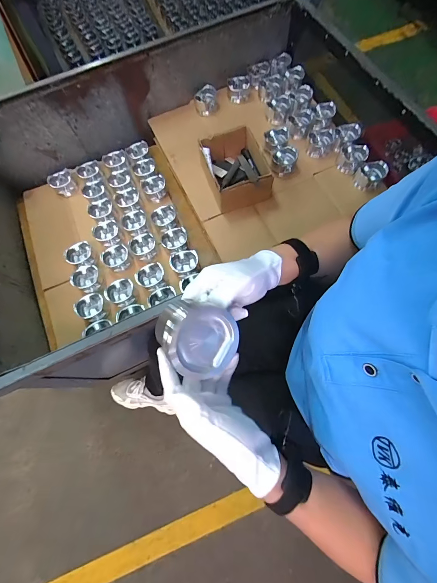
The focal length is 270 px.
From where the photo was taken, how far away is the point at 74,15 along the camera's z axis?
49.66 inches

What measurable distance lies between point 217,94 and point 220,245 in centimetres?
52.6

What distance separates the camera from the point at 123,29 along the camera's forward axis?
121.4 cm

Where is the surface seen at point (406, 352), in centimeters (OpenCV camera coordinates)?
(14.7, 4.8, 21.4)

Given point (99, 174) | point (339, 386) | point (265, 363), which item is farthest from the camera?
point (99, 174)

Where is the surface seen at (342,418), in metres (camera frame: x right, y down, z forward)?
(0.121, 0.124, 0.266)

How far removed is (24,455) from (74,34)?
178.9 cm

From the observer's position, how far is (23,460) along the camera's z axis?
1.036m

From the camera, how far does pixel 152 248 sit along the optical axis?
76.0 centimetres

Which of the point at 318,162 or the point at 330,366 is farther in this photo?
the point at 318,162

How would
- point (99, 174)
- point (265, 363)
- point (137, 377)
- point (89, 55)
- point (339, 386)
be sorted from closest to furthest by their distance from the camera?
1. point (339, 386)
2. point (265, 363)
3. point (99, 174)
4. point (137, 377)
5. point (89, 55)

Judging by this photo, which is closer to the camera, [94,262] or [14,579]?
[94,262]

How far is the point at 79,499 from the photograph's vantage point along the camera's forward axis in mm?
1023

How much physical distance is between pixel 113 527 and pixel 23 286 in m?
0.924

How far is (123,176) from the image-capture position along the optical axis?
34.10 inches

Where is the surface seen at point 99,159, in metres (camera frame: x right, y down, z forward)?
(-0.398, -0.443, 0.913)

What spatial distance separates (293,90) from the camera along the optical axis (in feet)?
2.874

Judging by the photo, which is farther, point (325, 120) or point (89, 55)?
point (89, 55)

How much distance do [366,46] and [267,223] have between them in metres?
1.683

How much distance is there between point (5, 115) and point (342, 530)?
1120mm

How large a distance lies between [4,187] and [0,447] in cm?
94.7

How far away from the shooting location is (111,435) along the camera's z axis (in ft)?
3.544

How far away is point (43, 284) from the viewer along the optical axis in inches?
31.15
